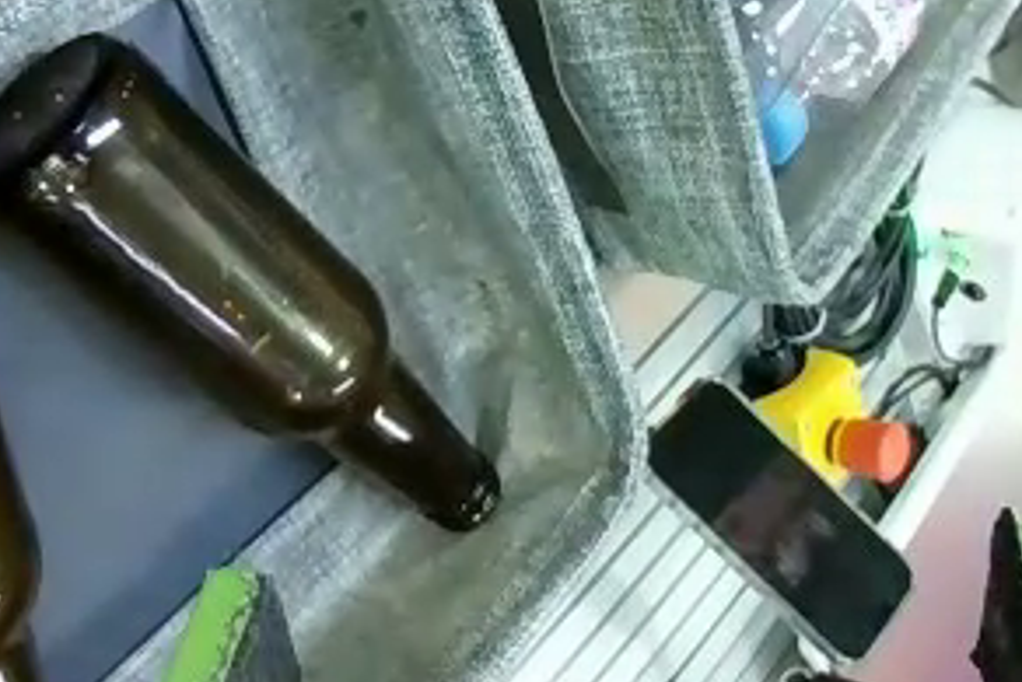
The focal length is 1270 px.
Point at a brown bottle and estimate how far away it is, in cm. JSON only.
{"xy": [89, 152], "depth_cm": 28.8}
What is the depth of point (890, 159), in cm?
46.1
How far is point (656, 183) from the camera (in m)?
0.391
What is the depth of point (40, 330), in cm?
32.9
